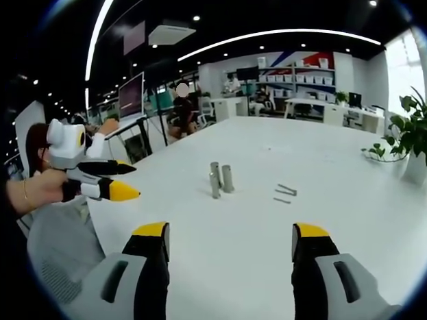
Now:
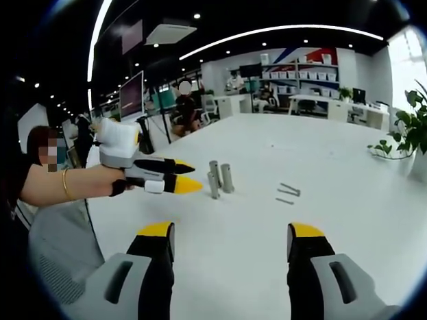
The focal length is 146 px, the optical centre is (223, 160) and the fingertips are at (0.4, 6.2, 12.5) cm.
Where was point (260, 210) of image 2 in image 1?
[259, 208]
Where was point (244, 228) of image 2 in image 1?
[244, 226]
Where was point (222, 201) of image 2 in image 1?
[222, 200]
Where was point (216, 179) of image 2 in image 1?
[216, 179]
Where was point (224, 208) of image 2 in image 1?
[224, 208]
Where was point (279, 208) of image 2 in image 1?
[276, 207]
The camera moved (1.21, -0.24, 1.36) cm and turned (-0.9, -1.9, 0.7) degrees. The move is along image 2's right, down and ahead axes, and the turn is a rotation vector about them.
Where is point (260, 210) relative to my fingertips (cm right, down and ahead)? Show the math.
Same point in image 1: (259, 208)
Lens distortion: small
Corrected for the turn = (259, 208) rotated by (0.9, 1.9, -0.7) degrees = (265, 205)
Parallax in x = 265 - 260 = 5 px, too small to triangulate
Depth by eye ~ 26.4 cm
Right of the camera ~ 7.1 cm
Down from the camera ~ 9.5 cm
Offset = (right, down, depth) - fingertips = (7.1, 9.5, 26.4) - (0.4, 6.2, 12.5) = (6.7, 3.3, 13.9) cm
Between the fingers? no
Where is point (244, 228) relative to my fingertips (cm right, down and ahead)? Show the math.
Same point in image 1: (244, 226)
Lens distortion: small
Corrected for the turn = (244, 226) rotated by (0.9, 1.9, -0.7) degrees = (250, 223)
Parallax in x = 250 - 244 = 6 px, too small to triangulate
Depth by eye ~ 23.1 cm
Right of the camera ~ 3.7 cm
Down from the camera ~ 11.7 cm
Offset = (right, down, depth) - fingertips = (3.7, 11.7, 23.1) - (0.4, 6.2, 12.5) = (3.3, 5.5, 10.6) cm
Between the fingers? no
